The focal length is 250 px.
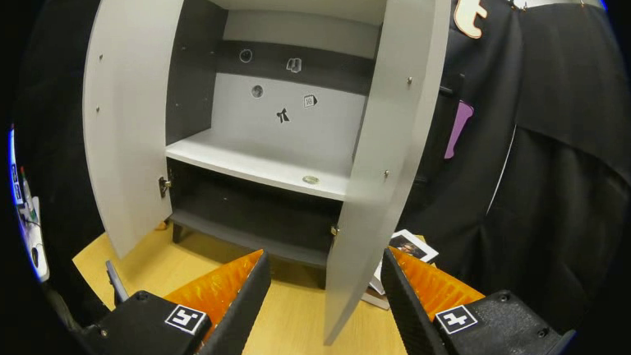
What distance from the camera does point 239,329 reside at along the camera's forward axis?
0.285 feet

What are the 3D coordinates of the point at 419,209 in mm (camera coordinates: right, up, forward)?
(482, -175, 1079)

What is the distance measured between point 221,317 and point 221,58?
80.2 cm

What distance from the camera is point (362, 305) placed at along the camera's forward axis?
0.552 meters

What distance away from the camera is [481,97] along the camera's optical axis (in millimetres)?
849

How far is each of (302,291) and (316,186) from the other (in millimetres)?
337

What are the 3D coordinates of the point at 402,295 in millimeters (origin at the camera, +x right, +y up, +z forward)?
(42, -66, 103)

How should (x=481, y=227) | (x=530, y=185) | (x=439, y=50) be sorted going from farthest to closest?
(x=481, y=227)
(x=530, y=185)
(x=439, y=50)

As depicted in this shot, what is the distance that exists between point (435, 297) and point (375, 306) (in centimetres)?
57.1

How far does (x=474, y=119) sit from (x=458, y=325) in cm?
110.8

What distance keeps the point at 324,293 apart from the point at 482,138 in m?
0.965

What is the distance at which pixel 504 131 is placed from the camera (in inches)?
34.23

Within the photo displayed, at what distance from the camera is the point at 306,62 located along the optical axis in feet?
2.109

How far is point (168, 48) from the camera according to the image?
1.385 ft

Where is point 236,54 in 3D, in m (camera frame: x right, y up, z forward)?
(-0.249, 0.429, 0.651)

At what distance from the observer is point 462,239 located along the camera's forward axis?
1.097 meters

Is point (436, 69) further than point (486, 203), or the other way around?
point (486, 203)

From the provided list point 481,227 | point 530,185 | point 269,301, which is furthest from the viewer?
point 481,227

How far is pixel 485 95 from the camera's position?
84.2cm

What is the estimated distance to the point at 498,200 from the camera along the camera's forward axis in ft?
3.093

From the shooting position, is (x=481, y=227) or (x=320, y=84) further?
(x=481, y=227)

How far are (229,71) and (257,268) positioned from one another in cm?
73.4

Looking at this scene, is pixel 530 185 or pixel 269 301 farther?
pixel 530 185
